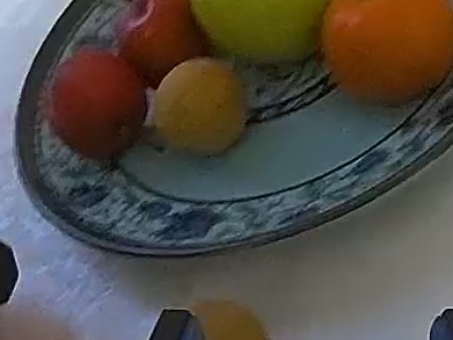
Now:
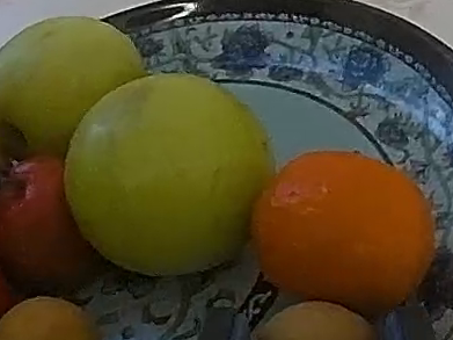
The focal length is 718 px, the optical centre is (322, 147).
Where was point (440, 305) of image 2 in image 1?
out of view
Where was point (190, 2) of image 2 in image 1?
out of view
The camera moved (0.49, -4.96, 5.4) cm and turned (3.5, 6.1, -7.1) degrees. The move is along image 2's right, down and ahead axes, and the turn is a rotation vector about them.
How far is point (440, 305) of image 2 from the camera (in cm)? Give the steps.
Match in image 1: out of view, so can't triangulate
Depth: about 14.3 cm
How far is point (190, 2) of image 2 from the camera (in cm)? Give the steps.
Match in image 1: out of view, so can't triangulate
Depth: about 22.0 cm
